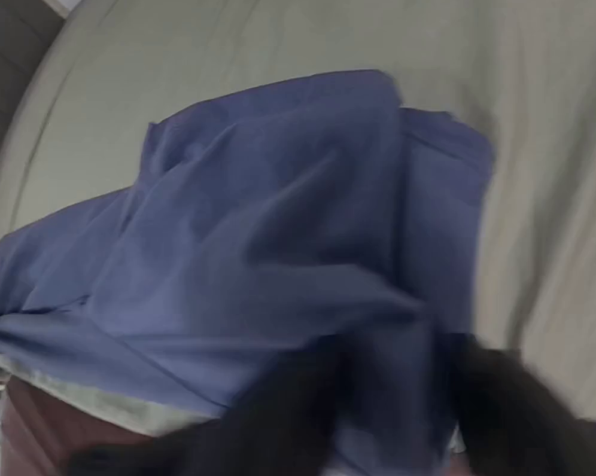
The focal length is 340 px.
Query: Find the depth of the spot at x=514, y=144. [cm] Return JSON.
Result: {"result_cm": 13.9}
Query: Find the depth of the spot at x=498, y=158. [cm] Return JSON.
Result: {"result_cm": 14.2}
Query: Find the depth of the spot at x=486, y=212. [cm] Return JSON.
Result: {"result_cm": 14.3}
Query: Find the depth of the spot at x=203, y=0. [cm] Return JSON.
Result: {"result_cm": 33.2}
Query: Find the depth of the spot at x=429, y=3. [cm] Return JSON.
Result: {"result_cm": 18.6}
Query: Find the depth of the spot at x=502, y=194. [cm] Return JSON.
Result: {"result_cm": 13.8}
